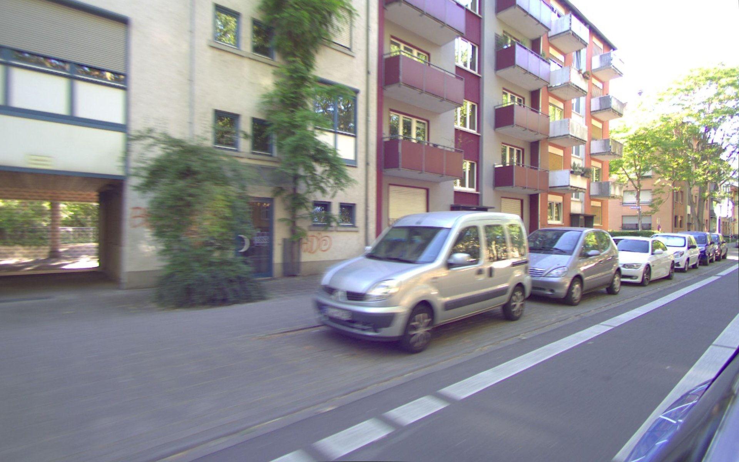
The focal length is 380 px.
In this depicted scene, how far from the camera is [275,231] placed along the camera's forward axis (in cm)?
1082

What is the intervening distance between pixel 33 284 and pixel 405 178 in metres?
11.5

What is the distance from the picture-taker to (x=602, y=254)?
28.4ft

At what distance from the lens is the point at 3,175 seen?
8.03m

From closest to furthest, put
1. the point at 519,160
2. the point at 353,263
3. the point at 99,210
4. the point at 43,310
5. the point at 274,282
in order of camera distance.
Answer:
the point at 353,263 → the point at 43,310 → the point at 274,282 → the point at 99,210 → the point at 519,160

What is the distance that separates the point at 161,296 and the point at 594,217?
2605 centimetres

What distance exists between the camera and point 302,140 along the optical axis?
30.2 feet

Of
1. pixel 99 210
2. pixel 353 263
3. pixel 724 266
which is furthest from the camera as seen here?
pixel 724 266

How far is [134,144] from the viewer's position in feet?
28.0

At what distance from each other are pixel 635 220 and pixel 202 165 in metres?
51.0

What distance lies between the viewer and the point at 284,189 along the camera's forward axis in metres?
10.7

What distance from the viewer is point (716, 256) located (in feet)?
63.6

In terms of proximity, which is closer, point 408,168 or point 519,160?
point 408,168

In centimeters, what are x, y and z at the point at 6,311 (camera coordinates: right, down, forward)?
(-567, 129, 605)

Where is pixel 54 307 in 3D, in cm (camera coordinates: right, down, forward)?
(-518, 130, 638)

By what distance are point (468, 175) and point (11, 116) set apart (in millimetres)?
16070

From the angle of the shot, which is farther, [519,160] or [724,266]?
[519,160]

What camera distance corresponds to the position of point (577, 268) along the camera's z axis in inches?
308

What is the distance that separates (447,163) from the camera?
14.7m

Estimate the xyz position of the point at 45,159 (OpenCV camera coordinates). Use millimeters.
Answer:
(-6347, -1286, 7594)

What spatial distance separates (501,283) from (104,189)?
11599 mm

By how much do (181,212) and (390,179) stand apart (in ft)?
28.2

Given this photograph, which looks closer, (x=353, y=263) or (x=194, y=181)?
(x=353, y=263)
